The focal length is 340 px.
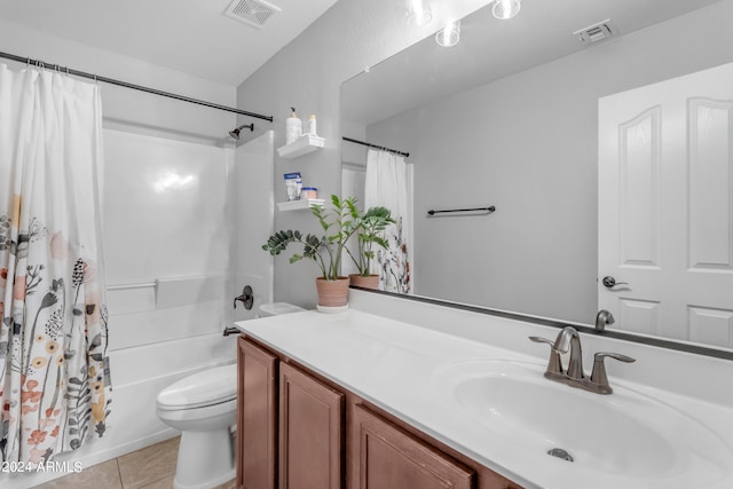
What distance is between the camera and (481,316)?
1.16 meters

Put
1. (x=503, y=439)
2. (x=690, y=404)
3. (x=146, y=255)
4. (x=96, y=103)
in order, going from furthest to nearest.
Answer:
(x=146, y=255) → (x=96, y=103) → (x=690, y=404) → (x=503, y=439)

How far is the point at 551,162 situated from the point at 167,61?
2.52 m

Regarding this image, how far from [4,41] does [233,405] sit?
232cm

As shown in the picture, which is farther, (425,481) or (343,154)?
(343,154)

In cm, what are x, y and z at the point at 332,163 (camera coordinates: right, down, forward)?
(-18, -43, 180)

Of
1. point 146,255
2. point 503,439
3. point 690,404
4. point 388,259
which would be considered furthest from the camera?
point 146,255

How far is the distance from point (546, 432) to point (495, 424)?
146 millimetres

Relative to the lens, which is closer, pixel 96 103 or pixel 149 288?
pixel 96 103

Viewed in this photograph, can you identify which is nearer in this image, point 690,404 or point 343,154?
point 690,404

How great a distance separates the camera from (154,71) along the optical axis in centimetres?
236

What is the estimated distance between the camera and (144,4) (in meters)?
1.76

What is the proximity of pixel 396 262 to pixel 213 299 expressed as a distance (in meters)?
1.76

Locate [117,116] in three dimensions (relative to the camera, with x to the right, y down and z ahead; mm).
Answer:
(-1632, -841, 2230)

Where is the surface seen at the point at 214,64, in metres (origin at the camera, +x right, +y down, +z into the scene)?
(-1.06, -1.26, 2.38)

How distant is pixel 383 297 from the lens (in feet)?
5.05

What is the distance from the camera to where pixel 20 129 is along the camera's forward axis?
65.8 inches

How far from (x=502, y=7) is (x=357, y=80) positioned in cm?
70

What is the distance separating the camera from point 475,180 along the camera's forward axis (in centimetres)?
122

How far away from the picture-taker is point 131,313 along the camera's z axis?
227cm

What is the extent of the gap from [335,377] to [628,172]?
36.7 inches

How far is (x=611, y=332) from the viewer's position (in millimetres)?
910

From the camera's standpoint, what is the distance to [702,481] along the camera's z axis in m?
0.52
